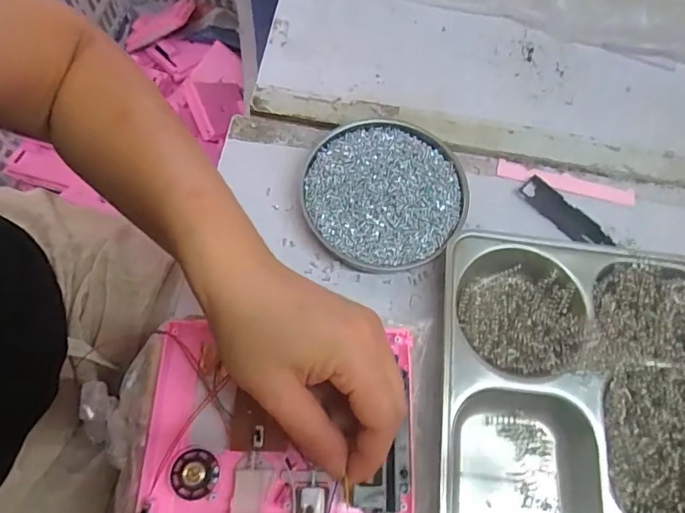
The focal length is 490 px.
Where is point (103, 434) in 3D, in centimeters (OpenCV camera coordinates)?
(-15.1, 11.3, 32.0)

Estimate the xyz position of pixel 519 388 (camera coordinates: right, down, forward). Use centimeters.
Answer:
(12.4, 9.2, 34.2)

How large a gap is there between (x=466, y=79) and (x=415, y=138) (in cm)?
10.8

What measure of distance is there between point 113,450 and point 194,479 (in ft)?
0.192

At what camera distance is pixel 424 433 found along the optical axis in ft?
1.132

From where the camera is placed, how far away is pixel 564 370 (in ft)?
1.117

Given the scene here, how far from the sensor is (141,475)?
11.89 inches

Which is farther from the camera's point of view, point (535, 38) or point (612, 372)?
point (535, 38)

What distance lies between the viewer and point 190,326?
33.1cm

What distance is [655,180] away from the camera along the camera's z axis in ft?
1.437

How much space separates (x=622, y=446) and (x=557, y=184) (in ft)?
0.719

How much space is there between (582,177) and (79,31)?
408mm

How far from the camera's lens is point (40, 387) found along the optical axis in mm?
378

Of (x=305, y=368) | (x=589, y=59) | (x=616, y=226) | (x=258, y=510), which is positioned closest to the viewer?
(x=305, y=368)

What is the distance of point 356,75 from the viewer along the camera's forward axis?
1.525 ft

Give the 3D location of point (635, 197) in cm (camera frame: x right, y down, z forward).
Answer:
(26.4, -5.4, 43.4)

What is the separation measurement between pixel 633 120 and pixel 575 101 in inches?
2.31

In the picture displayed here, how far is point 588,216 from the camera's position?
42.0 centimetres

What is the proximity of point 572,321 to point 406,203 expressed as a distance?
0.506 feet

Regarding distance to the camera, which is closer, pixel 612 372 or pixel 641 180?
pixel 612 372

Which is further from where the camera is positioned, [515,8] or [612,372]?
[515,8]

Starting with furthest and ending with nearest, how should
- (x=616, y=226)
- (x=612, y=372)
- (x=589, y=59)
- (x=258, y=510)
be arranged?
(x=589, y=59) > (x=616, y=226) > (x=612, y=372) > (x=258, y=510)

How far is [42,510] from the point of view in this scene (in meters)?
0.373
